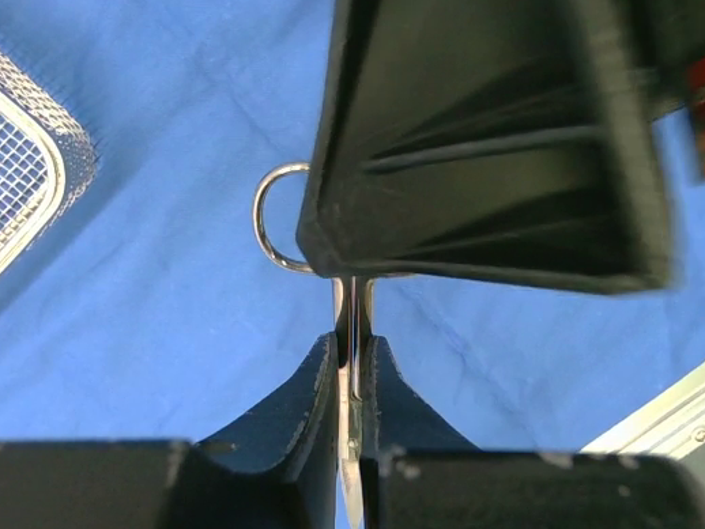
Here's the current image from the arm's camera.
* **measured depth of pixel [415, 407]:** 9.1 centimeters
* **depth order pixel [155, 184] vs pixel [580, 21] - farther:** pixel [155, 184]
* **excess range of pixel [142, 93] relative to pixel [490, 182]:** 18.9 centimeters
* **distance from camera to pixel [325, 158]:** 10.6 centimeters
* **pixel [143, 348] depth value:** 32.1 centimeters
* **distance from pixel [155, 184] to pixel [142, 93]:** 4.6 centimeters
